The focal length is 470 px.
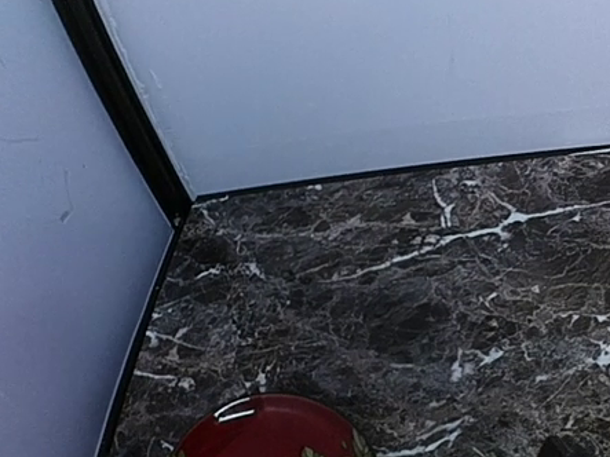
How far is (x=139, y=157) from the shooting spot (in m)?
0.539

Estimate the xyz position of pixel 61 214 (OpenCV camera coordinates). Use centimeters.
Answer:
(-23.1, -1.3, 40.8)

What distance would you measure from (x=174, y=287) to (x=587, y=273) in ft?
1.276

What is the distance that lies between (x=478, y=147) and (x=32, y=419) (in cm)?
52.0

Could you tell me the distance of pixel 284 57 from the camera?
0.459 metres

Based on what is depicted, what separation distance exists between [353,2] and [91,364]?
16.69 inches

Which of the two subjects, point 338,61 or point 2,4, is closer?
point 2,4

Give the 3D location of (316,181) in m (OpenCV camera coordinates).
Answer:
(0.013, -0.057, 0.562)

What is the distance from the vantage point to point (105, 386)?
41.9cm

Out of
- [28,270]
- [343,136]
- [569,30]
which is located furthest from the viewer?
[343,136]

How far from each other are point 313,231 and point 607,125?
35.7 centimetres

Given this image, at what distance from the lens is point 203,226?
1.728ft

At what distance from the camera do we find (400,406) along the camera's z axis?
0.316 meters

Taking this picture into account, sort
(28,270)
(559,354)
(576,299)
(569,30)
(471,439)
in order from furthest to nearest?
1. (569,30)
2. (28,270)
3. (576,299)
4. (559,354)
5. (471,439)

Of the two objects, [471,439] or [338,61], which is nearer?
[471,439]

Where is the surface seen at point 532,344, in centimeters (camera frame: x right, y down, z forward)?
(16.9, 8.8, 31.8)

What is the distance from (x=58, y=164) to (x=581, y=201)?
50.3 centimetres

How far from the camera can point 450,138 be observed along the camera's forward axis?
19.65 inches

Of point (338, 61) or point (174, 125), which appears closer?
point (338, 61)

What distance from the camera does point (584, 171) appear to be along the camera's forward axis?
1.398 ft

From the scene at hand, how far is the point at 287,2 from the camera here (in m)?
0.417

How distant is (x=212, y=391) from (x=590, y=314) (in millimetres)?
309

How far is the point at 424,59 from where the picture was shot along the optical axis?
0.441 meters
